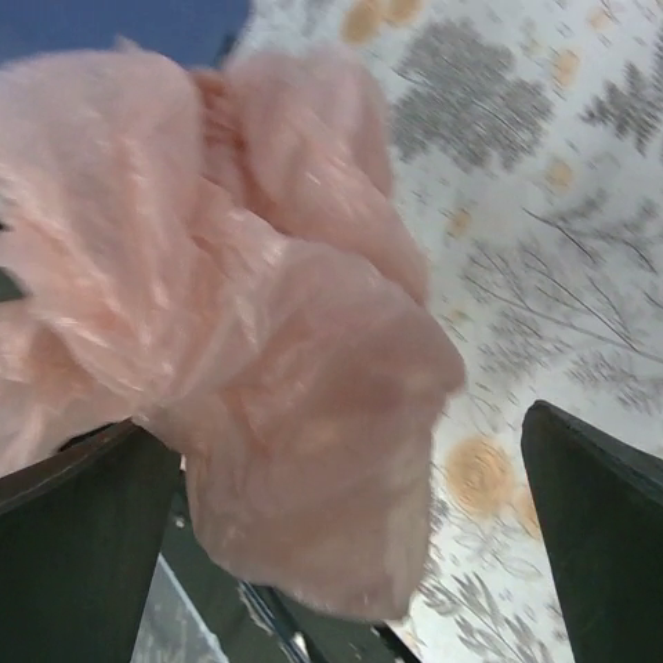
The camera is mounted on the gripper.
Whether the pink trash bag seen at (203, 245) is to the gripper's right. Return JSON. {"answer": false}
what depth is the pink trash bag at
I need it in centimeters. A rough figure will do. Return JSON. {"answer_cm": 11}
